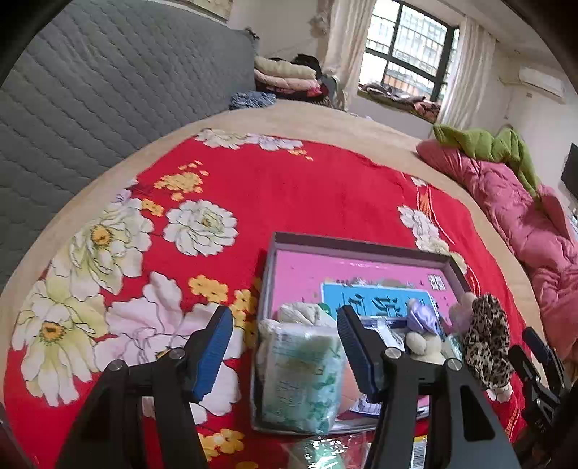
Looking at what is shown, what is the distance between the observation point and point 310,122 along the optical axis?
34.31 inches

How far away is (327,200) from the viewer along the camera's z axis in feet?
1.294

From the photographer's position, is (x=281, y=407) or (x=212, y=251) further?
(x=212, y=251)

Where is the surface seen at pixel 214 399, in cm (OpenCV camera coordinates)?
(-6.0, 12.1, 14.7)

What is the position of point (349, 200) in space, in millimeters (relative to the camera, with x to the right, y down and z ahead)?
(122, -101, 409)

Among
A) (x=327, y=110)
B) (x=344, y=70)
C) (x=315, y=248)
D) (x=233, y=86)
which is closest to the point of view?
(x=315, y=248)

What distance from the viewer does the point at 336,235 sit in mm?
335

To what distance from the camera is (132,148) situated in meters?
0.448

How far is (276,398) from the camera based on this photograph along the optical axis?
0.128 meters

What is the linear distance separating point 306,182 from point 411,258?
0.794ft

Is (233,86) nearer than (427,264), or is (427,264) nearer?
(427,264)

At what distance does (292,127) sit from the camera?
0.754m

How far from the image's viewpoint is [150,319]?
0.630ft

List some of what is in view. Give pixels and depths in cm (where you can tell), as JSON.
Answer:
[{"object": "window", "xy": [408, 46]}, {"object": "tissue pack", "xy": [302, 375], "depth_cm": 12.5}]

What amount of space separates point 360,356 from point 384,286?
21.7cm

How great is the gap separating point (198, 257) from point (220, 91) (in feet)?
3.436

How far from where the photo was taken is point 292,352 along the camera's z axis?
0.440 ft

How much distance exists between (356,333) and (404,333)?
0.143 meters
